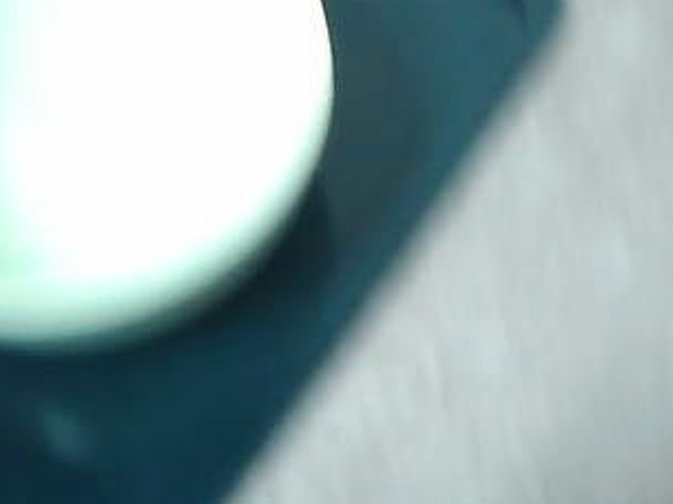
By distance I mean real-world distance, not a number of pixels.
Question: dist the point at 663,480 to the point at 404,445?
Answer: 6.5 centimeters

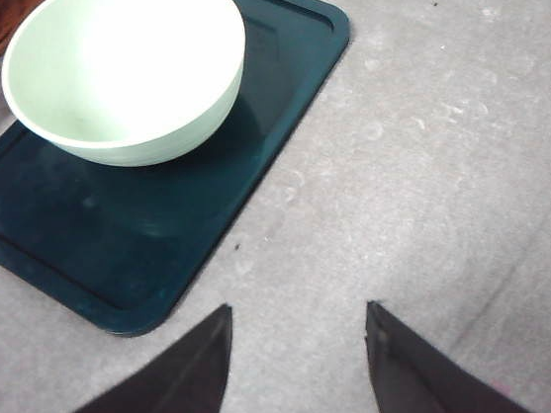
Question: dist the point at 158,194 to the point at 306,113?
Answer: 11.0 centimeters

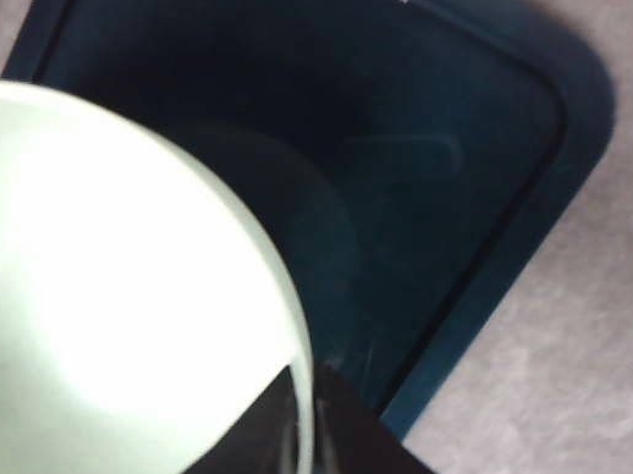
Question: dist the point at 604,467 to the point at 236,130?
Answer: 14.6 centimeters

